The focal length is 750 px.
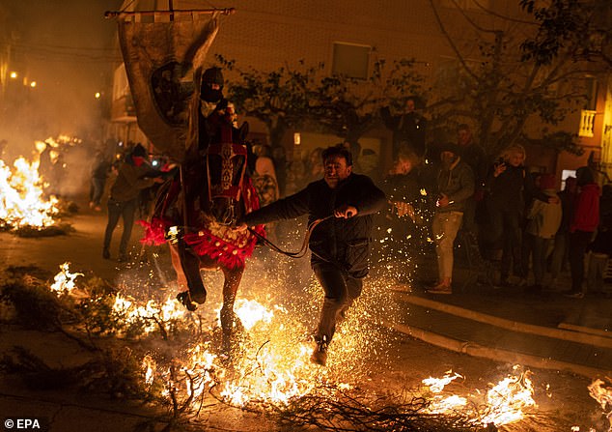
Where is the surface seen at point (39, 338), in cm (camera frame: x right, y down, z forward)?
(-273, 125, 770)

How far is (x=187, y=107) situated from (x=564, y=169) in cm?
2522

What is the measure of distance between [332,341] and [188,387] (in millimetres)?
1991

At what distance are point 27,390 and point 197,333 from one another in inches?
73.6

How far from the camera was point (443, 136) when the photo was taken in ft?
57.2

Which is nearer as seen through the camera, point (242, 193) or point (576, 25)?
point (242, 193)

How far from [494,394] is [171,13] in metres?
4.50

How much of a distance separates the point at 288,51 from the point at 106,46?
37.4 m

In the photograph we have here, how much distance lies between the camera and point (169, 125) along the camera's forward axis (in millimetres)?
7031

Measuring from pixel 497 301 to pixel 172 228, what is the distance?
18.2 ft

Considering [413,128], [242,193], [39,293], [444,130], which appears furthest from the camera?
[444,130]

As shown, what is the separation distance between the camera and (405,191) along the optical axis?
10.9 m

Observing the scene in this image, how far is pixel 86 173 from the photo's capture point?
37.9m

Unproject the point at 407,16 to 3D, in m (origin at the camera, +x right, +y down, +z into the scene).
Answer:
(3.59, -7.01, 26.53)

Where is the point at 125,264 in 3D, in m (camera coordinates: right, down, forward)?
(-3.12, 0.83, 12.98)

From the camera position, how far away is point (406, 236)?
37.7ft

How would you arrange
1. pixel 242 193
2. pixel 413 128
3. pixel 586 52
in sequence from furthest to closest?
pixel 413 128, pixel 586 52, pixel 242 193

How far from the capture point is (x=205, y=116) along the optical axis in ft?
23.3

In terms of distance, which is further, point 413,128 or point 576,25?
point 413,128

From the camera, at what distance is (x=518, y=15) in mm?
25969

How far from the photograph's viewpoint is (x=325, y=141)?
85.8ft

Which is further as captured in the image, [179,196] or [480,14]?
[480,14]

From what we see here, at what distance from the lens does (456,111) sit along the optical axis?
16625mm
